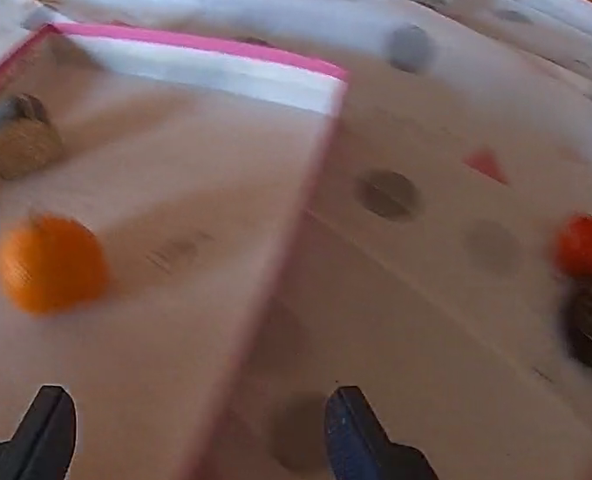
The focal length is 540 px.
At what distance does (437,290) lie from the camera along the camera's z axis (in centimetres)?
22.5

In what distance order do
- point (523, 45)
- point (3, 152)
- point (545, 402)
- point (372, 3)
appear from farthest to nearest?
point (523, 45)
point (372, 3)
point (3, 152)
point (545, 402)

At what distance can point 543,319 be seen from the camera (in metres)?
0.22

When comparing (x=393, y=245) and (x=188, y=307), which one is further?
(x=393, y=245)

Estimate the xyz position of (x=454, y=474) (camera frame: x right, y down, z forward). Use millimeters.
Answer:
(62, 85, 179)

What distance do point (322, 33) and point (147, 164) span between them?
15.1 cm

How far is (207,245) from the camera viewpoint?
22.4cm

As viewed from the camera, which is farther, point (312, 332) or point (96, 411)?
point (312, 332)

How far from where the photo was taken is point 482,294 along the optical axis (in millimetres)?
227

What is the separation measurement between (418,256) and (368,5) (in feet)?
0.57

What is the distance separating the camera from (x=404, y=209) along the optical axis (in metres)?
0.25

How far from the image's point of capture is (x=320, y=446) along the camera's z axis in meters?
0.18

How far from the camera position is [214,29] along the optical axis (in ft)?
1.10

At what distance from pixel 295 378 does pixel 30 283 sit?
10.3 centimetres

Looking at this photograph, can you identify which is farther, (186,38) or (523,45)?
(523,45)

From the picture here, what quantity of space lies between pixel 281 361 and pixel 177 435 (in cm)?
4.8

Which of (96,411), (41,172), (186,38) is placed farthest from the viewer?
(186,38)

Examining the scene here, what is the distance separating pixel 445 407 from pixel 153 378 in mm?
111

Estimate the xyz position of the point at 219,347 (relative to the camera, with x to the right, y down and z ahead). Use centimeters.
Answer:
(-2.8, 4.0, 19.6)

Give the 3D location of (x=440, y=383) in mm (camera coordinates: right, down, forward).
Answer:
(58, 55, 200)

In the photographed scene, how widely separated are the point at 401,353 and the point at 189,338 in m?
0.08

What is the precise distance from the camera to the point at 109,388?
18.2 centimetres

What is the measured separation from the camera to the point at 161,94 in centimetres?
28.4
